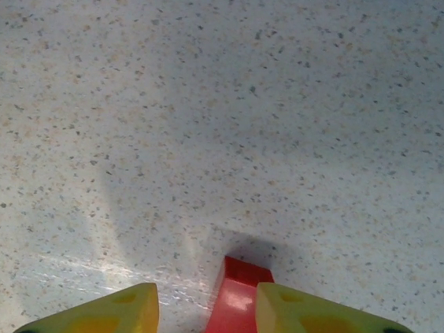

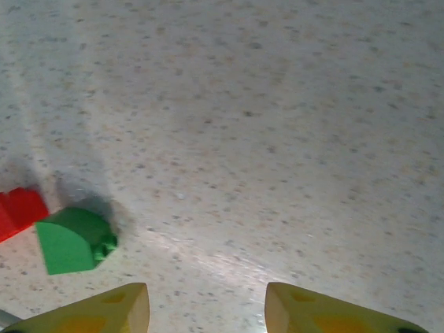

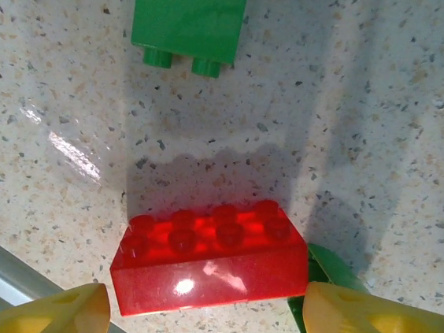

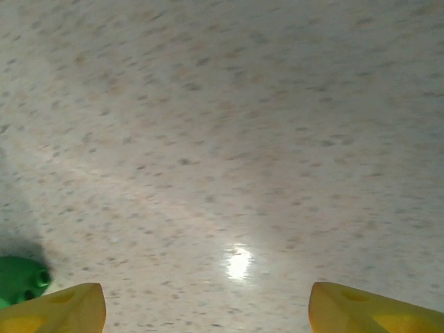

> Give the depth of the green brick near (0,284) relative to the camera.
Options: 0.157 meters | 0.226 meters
0.157 meters
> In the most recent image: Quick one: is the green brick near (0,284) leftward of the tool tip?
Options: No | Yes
Yes
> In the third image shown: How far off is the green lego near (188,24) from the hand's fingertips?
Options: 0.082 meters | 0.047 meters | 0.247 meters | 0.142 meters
0.082 meters
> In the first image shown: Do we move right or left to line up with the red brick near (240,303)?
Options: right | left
right
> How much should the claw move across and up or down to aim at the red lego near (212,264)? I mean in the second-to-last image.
Right 0.002 meters, up 0.006 meters.
